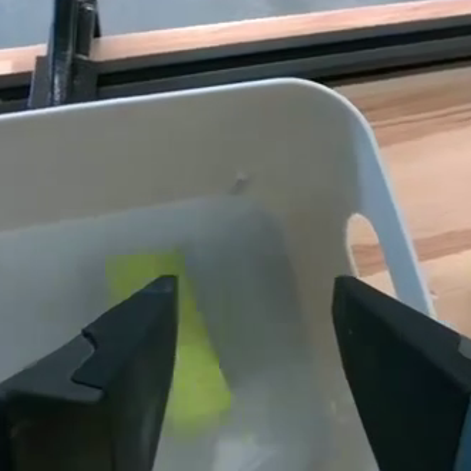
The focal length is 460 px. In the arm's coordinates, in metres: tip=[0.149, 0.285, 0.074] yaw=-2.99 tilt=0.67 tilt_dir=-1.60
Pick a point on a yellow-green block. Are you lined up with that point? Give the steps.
Yellow-green block: pixel (188, 346)
Going straight down, the gripper lands at: (219, 328)
Offset right in the image ≈ -0.013 m
Offset up in the image ≈ -0.007 m
Image right, in the arm's axes = (cos(yaw), sin(yaw)) = (cos(-2.99), sin(-2.99)) = (-0.989, -0.151)
Image up, in the arm's axes = (-sin(yaw), cos(yaw)) = (0.151, -0.989)
Move = offset right × image right + offset up × image up = -0.013 × (-0.989, -0.151) + (-0.007) × (0.151, -0.989) = (0.012, 0.009) m
Target = tip + move = (0.149, 0.285) + (0.012, 0.009) = (0.161, 0.294) m
Length of the move = √(0.012² + 0.009²) = 0.015 m
Lined up (within 0.02 m)? 0.015 < 0.02, so yes
